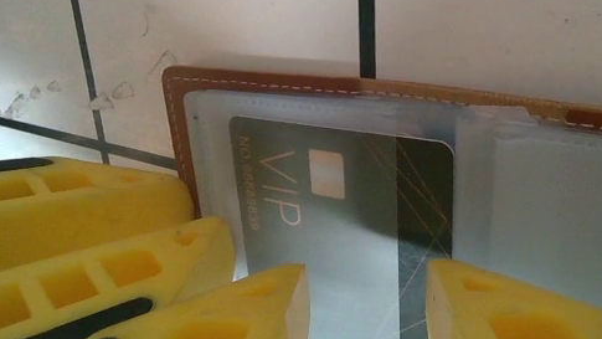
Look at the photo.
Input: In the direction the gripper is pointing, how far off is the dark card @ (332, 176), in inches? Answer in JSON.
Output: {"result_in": 0.9}
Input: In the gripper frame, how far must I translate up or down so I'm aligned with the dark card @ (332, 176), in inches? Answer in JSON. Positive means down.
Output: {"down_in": -0.4}
